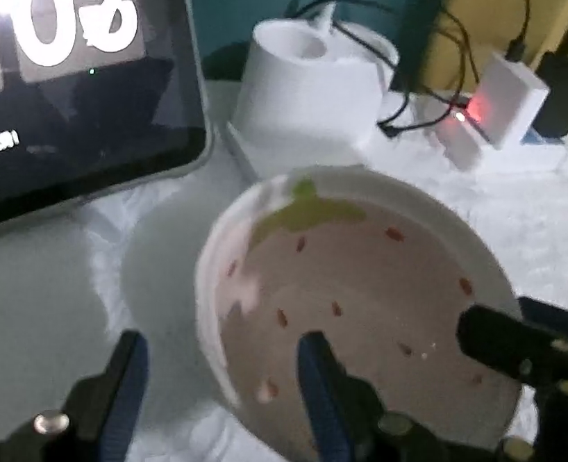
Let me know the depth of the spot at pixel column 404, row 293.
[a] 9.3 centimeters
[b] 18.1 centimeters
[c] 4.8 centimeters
[b] 18.1 centimeters
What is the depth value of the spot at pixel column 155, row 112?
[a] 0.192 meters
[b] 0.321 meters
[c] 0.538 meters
[a] 0.192 meters
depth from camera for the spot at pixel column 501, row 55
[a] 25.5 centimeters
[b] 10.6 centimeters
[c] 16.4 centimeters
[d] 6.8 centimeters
[a] 25.5 centimeters
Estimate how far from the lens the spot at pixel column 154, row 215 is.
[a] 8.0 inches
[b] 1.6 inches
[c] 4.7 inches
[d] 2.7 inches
[a] 8.0 inches
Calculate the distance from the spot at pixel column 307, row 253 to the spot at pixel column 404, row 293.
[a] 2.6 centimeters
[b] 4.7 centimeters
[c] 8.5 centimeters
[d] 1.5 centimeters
[b] 4.7 centimeters
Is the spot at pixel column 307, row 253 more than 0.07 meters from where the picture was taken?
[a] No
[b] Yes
[b] Yes
